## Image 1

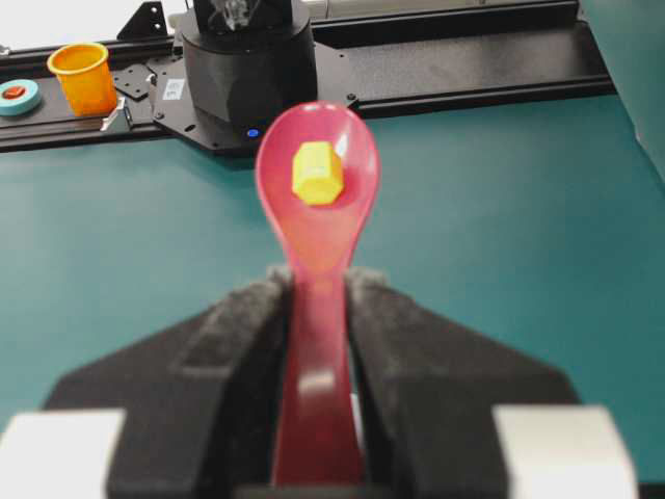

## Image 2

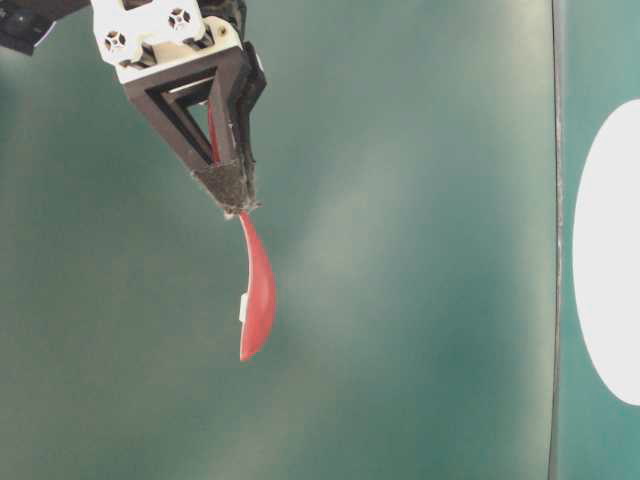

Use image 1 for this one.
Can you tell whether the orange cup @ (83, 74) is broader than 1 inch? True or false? true
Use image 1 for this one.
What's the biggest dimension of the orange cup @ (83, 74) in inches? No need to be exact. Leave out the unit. 3
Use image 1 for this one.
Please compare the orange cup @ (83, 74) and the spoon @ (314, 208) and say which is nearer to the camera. spoon
